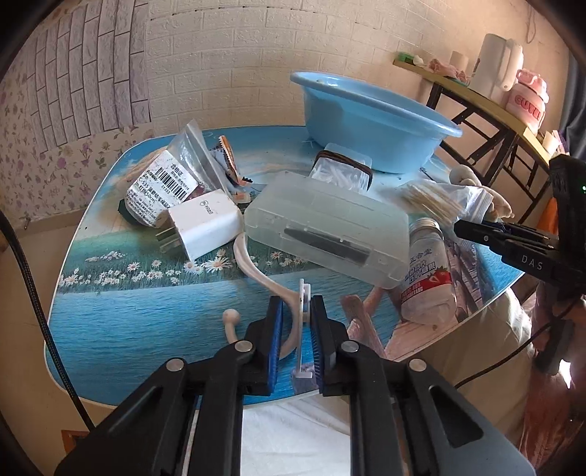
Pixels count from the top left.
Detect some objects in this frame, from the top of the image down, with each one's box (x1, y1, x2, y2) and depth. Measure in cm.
1. blue plastic basin: [290, 72, 462, 173], 19.8 cm
2. plastic bag with label: [125, 120, 230, 228], 14.7 cm
3. small clear plastic box: [244, 172, 409, 289], 13.5 cm
4. white power adapter: [168, 190, 244, 261], 13.3 cm
5. clear plastic bottle: [401, 217, 457, 324], 11.4 cm

